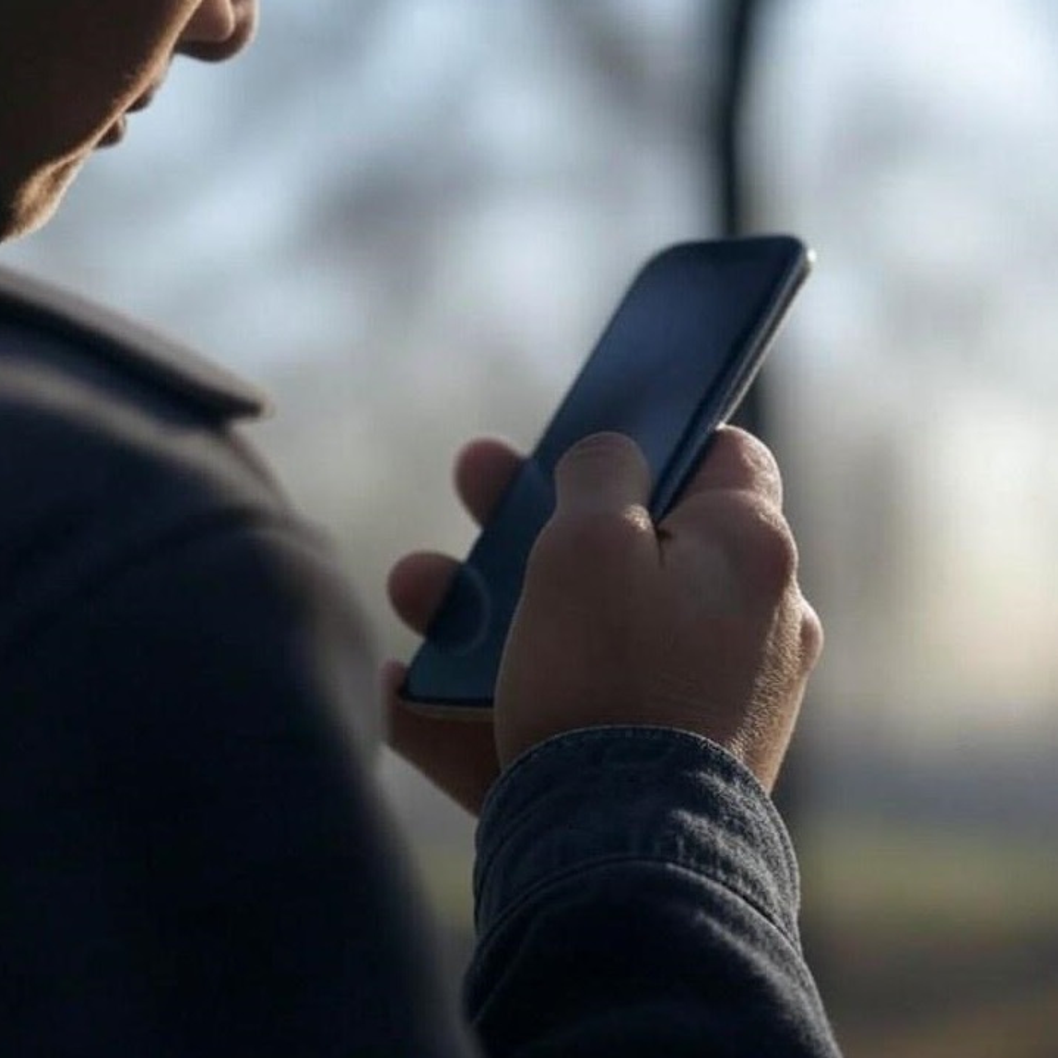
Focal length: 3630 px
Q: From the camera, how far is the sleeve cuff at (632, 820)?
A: By my estimate, the sleeve cuff at (632, 820) is 111.0 centimeters from the camera.
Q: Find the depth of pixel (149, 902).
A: The range from the camera to pixel (149, 902) is 94.0 centimeters.
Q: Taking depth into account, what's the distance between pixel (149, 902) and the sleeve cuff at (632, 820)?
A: The direct distance between pixel (149, 902) and the sleeve cuff at (632, 820) works out to 21.0 centimeters.
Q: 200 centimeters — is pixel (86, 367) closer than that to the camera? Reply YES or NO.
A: YES
